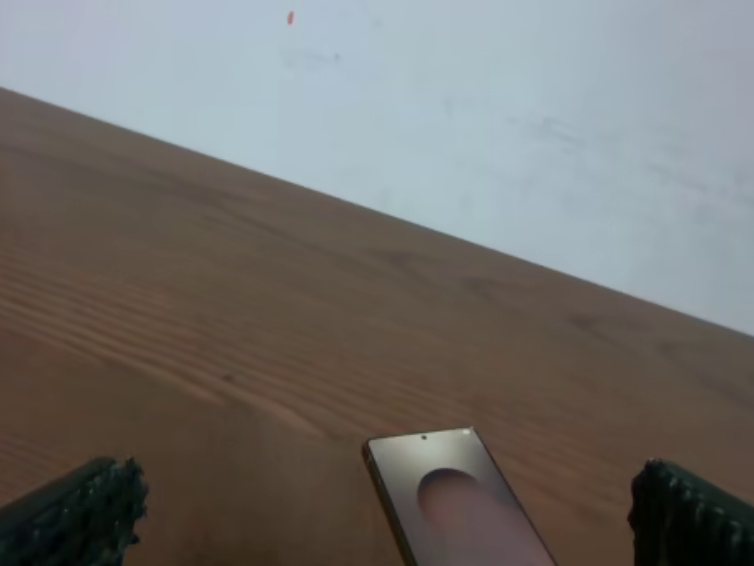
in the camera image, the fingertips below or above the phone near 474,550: above
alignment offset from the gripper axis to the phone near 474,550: 4.4 cm to the right, 16.0 cm down
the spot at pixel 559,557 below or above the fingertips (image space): below
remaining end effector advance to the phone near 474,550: 11.7 cm
